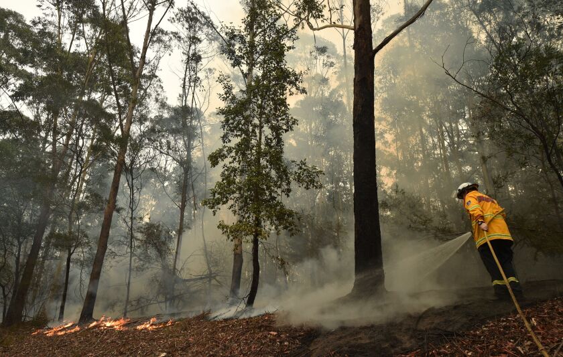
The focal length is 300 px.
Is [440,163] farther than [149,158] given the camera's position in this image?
Yes

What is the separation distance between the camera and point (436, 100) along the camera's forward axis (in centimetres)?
2561

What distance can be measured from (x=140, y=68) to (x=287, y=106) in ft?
36.2

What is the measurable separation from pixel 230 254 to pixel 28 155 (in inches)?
594

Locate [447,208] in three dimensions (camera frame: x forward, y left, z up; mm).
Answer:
(17406, -9719, -1767)

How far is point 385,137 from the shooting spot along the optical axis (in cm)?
3316

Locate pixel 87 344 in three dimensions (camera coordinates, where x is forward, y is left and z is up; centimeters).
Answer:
(685, 447, -383)

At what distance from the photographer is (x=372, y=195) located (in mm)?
5469

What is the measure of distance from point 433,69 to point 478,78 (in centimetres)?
579

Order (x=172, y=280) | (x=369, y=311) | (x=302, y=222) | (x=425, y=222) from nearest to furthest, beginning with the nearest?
(x=369, y=311), (x=425, y=222), (x=172, y=280), (x=302, y=222)

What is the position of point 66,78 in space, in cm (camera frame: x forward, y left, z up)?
(1675, 1211, 567)

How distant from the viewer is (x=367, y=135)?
573 centimetres

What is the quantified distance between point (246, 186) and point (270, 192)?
613 mm

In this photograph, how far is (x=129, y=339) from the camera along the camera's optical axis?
6336 mm

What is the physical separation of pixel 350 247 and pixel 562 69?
1174cm

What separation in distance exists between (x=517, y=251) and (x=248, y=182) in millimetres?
12370

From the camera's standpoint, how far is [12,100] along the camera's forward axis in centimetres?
1526

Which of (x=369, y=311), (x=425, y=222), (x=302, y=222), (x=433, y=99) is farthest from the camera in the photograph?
(x=433, y=99)

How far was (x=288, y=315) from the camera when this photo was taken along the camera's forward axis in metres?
5.20

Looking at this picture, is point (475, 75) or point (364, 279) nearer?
point (364, 279)

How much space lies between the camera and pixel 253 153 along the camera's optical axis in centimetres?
764

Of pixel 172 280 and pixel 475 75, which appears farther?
pixel 475 75

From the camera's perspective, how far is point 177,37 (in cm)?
2003
